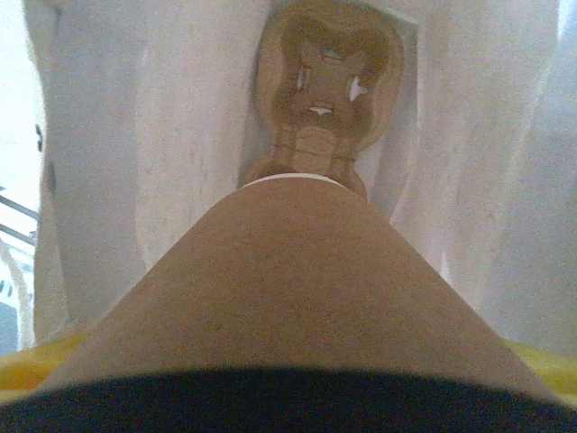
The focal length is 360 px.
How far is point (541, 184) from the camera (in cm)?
32.3
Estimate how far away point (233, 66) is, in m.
0.307
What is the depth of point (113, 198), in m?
0.345
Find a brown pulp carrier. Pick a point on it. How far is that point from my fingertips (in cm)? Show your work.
Where the fingertips would meet: at (291, 343), depth ≈ 9.4 cm
Brown pulp carrier: at (329, 80), depth ≈ 30.3 cm
Ahead = object depth − fingertip depth = 30.3 − 9.4 = 20.9 cm
Right of the fingertips ≈ 3.5 cm
Down from the fingertips ≈ -15.0 cm
Distance = √(ahead² + right² + down²) = √(20.9² + 3.5² + (-15.0)²) = 26.0 cm
